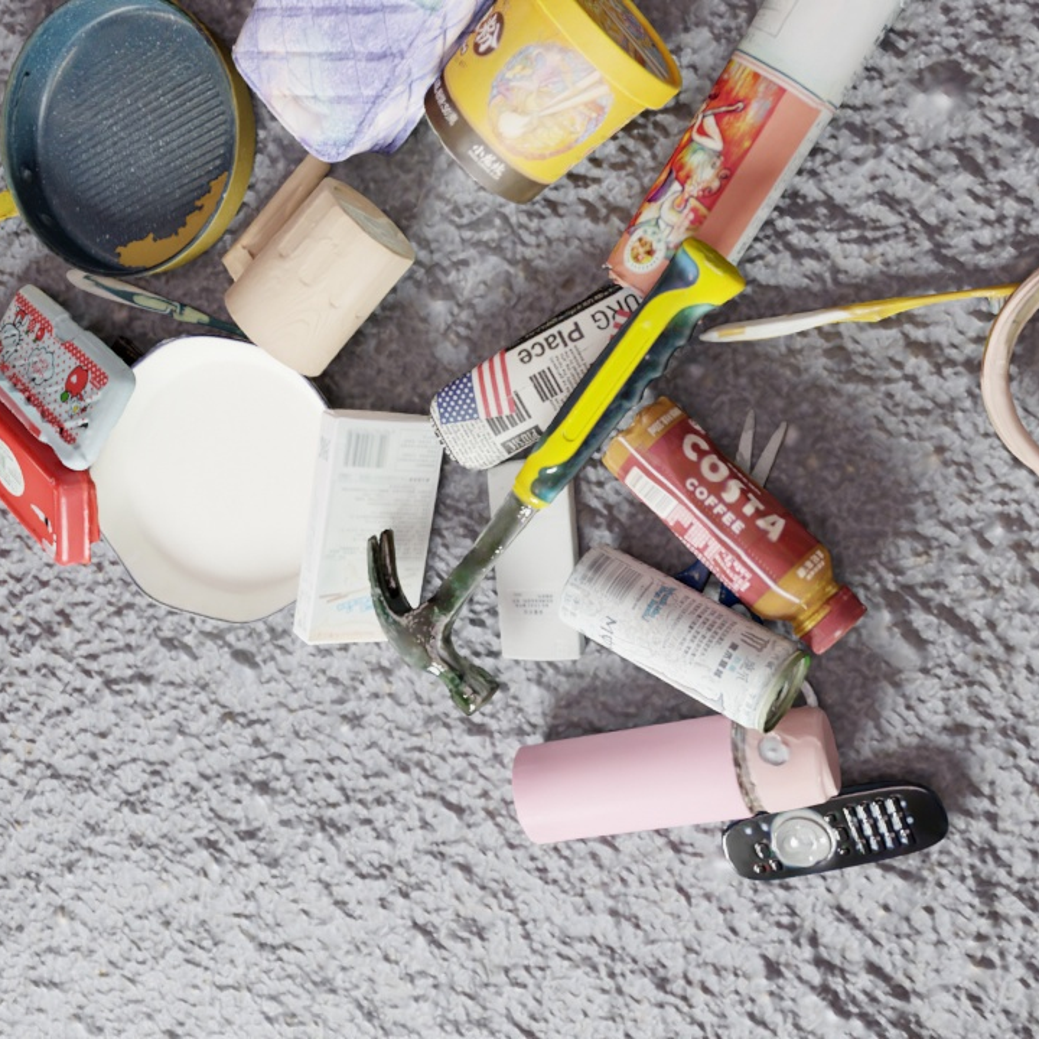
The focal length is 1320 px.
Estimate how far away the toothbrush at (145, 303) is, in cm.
96.3
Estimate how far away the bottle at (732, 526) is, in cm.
79.5
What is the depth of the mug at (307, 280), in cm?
88.7
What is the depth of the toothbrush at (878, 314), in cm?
77.7
